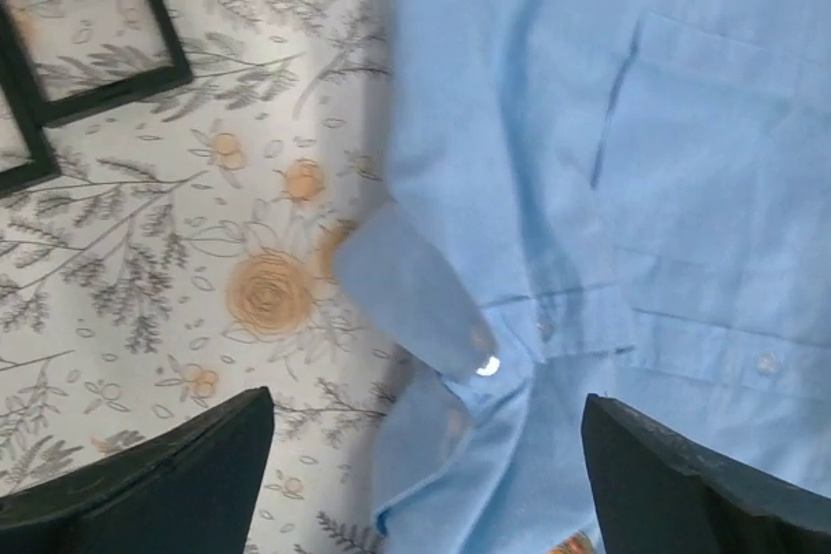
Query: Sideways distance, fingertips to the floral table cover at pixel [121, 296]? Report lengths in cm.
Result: Left: 14.1 centimetres
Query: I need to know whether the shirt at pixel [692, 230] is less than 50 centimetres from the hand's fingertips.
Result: Yes
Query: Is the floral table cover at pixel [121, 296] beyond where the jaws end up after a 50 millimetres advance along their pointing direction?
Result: Yes
